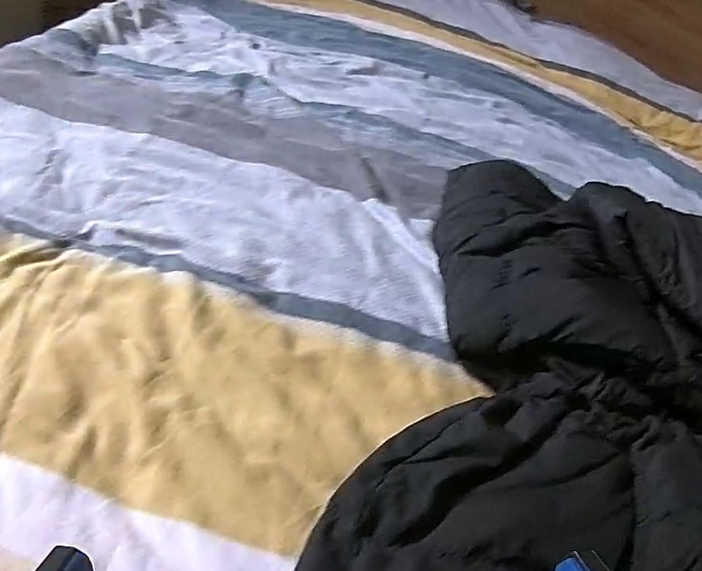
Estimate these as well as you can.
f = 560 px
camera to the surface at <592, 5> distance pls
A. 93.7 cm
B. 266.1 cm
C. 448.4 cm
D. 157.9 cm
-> D.
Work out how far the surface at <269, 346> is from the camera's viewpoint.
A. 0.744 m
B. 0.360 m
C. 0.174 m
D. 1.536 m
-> B.
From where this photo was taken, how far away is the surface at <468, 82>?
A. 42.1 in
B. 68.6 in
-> A.
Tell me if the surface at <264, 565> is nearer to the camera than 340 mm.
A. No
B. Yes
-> B.
